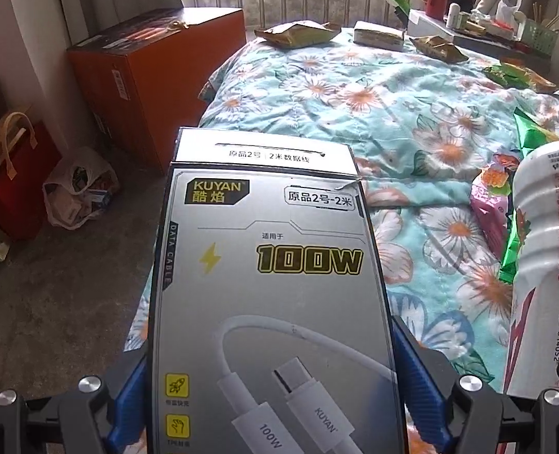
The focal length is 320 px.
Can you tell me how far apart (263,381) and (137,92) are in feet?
2.818

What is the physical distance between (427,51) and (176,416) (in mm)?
500

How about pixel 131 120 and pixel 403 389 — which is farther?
pixel 131 120

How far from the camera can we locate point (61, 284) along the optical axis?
72.6cm

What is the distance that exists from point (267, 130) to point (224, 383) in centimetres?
21.4

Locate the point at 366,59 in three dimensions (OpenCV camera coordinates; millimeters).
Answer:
(106, -207, 342)

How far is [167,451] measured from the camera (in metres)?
0.067

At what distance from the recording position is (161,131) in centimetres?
87.0

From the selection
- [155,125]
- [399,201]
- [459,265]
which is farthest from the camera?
[155,125]

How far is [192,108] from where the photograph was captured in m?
0.913

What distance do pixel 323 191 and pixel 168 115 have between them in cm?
86.9

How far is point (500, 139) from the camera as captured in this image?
253 millimetres

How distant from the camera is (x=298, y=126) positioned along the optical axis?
0.857 ft

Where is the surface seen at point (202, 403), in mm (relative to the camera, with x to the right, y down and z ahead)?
(-21, 49, 77)

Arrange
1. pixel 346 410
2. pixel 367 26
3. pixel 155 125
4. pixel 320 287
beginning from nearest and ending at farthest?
1. pixel 346 410
2. pixel 320 287
3. pixel 367 26
4. pixel 155 125

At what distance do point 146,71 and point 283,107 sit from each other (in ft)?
2.123

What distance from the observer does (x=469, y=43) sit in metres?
0.816

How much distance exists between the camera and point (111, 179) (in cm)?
92.4

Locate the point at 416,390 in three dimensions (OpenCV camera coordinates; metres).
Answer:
(0.040, 0.047, 0.078)

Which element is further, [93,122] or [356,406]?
[93,122]

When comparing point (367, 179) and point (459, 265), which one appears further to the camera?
point (367, 179)

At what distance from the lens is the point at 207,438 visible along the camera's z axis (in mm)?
71

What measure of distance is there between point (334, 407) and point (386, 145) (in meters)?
0.210
